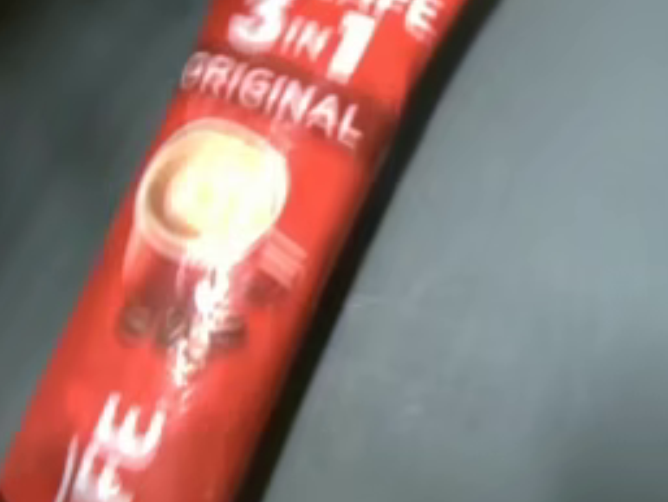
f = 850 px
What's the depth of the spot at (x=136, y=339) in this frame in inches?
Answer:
Approximately 4.0 inches
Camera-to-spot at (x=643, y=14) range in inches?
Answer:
Approximately 4.6 inches
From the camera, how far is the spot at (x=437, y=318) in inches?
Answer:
Approximately 4.4 inches
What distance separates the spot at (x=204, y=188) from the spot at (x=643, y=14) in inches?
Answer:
Approximately 2.6 inches
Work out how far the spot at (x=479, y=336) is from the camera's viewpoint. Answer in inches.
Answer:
Approximately 4.3 inches
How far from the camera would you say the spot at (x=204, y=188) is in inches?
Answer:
Approximately 4.2 inches
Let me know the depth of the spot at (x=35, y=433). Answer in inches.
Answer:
Approximately 4.1 inches
